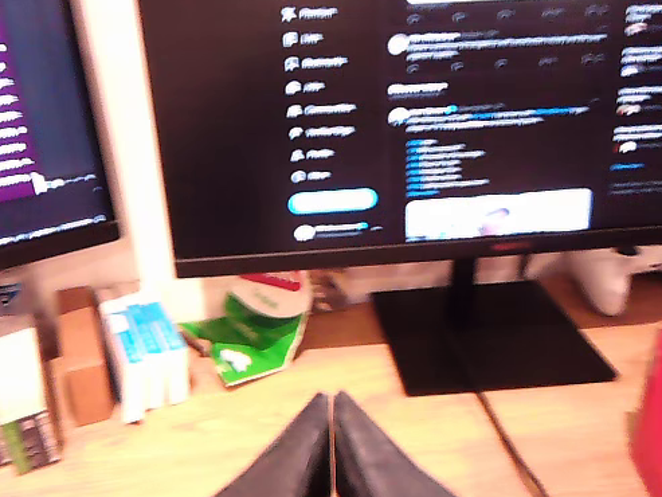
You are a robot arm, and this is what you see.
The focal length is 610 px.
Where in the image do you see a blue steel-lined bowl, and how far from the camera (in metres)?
can't see any blue steel-lined bowl
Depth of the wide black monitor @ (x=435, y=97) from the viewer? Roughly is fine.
about 0.47 metres
